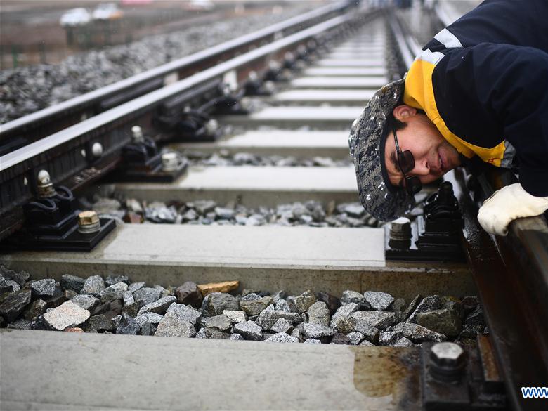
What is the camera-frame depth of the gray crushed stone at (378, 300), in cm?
231.2
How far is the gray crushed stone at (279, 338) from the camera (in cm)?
206.6
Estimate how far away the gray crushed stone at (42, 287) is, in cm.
237.5
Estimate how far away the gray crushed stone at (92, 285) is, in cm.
242.8
